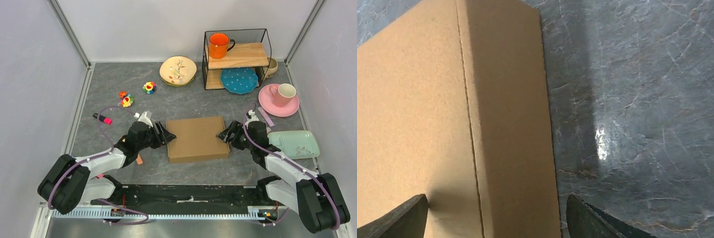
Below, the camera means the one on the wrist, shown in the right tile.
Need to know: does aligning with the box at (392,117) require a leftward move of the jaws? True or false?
true

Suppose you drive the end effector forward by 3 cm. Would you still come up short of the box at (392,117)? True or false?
true

